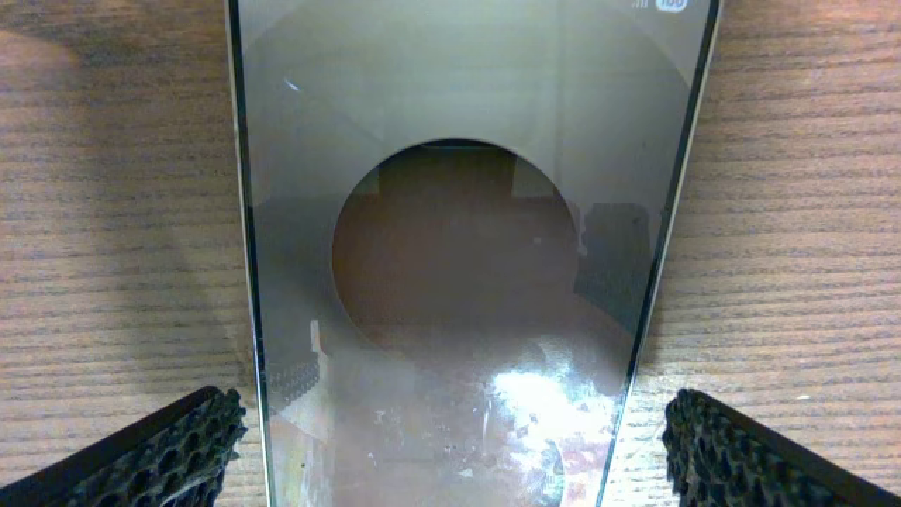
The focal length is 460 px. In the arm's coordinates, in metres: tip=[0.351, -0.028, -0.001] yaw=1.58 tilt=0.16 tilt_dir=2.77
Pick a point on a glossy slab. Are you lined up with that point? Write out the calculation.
Glossy slab: at (465, 282)
Spot straight below the gripper: (448, 391)
Error right in the picture ≈ 0.003 m
Error up in the picture ≈ 0.026 m
Picture right, in the arm's axes = (cos(yaw), sin(yaw)) = (cos(1.58), sin(1.58)) = (-0.009, 1.000)
Picture up, in the arm's axes = (-sin(yaw), cos(yaw)) = (-1.000, -0.009)
Move = error right × picture right + error up × picture up = 0.003 × (-0.009, 1.000) + 0.026 × (-1.000, -0.009) = (-0.026, 0.003) m
Goal = tip + move = (0.351, -0.028) + (-0.026, 0.003) = (0.325, -0.025) m
Length of the move = √((-0.026)² + 0.003²) = 0.026 m
Lined up (within 0.02 m)? 0.026 ≥ 0.02, so no
